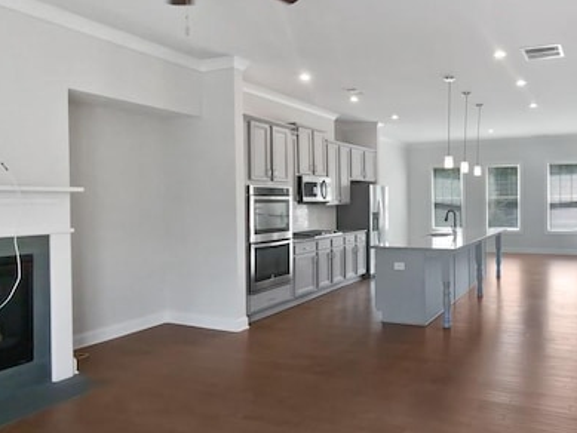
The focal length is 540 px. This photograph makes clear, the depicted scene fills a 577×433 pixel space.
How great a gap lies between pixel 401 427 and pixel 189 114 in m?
3.86

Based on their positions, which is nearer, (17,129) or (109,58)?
(17,129)

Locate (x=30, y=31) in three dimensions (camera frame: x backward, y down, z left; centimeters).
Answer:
(-422, -134, 188)

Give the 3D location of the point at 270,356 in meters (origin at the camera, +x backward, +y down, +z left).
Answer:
(-4.66, 1.24, 0.15)

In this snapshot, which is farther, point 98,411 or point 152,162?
point 152,162

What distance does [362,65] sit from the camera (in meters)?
5.80

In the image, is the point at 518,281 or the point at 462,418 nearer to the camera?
the point at 462,418

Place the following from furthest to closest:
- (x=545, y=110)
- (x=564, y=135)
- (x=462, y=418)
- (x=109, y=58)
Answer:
(x=564, y=135) → (x=545, y=110) → (x=109, y=58) → (x=462, y=418)

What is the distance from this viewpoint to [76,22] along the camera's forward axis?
451 cm

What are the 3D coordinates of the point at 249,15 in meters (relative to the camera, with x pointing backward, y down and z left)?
(-4.38, -1.57, 0.29)

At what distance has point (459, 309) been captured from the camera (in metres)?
6.40

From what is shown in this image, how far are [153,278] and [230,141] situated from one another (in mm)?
1713

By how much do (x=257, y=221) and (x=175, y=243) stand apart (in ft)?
3.04

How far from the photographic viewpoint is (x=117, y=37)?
4866 millimetres

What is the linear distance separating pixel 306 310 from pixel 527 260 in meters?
6.63

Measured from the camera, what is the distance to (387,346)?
4.87 metres

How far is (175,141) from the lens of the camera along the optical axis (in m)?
5.97

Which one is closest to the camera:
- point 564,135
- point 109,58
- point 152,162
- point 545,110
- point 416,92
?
point 109,58

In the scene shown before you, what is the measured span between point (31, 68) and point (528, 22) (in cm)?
390

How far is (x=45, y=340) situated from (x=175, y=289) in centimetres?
203

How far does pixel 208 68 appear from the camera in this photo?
18.9 feet

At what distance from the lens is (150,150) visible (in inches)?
233

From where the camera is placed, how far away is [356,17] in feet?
14.1
